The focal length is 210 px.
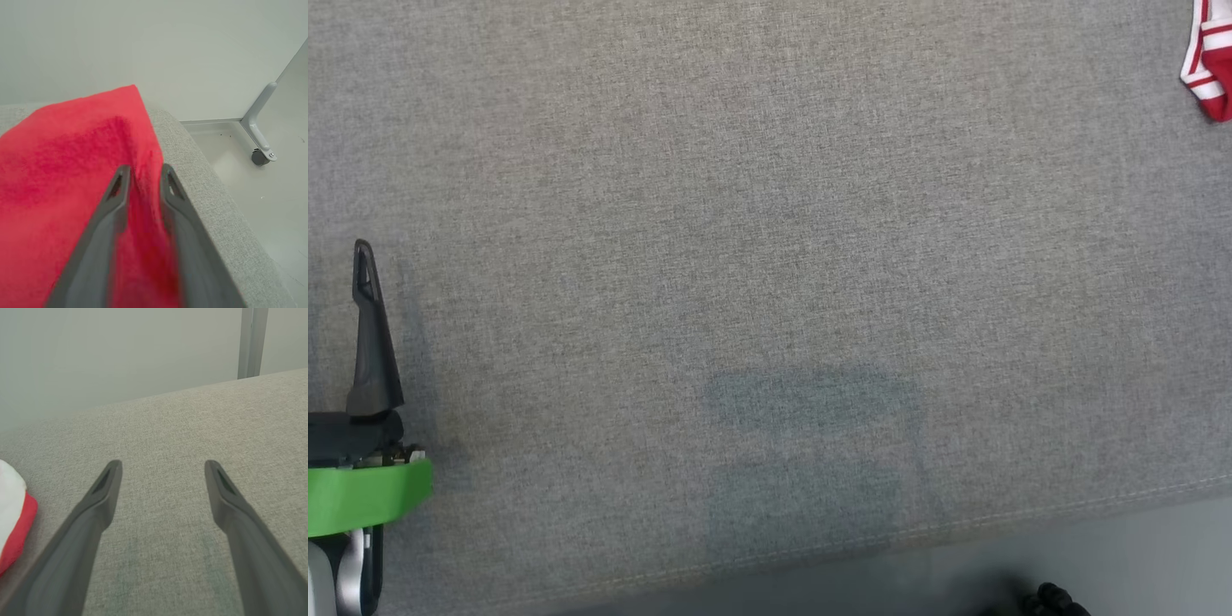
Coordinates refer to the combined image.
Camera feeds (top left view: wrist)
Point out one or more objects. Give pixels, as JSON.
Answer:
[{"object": "caster", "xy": [260, 156]}]

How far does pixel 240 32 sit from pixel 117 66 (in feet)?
1.176

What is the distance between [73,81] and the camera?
20.61 inches

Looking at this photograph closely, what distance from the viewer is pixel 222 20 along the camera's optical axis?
557mm

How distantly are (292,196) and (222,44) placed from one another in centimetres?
54.2

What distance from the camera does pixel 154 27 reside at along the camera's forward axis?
508mm

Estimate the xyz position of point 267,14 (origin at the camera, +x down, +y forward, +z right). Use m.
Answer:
(-0.376, 0.581, 0.307)

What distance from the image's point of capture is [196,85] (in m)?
0.685

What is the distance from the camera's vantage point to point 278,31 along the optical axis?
0.608 metres

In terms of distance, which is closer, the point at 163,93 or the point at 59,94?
the point at 59,94

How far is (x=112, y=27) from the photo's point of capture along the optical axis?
0.465 meters

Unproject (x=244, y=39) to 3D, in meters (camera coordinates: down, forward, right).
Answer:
(-0.328, 0.620, 0.259)

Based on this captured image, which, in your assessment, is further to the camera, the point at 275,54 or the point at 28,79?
the point at 275,54

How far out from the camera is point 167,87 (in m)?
0.666

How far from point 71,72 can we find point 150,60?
211 mm

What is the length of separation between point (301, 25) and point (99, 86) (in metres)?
0.579

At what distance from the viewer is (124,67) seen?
0.554 m

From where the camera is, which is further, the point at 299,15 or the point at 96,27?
the point at 299,15
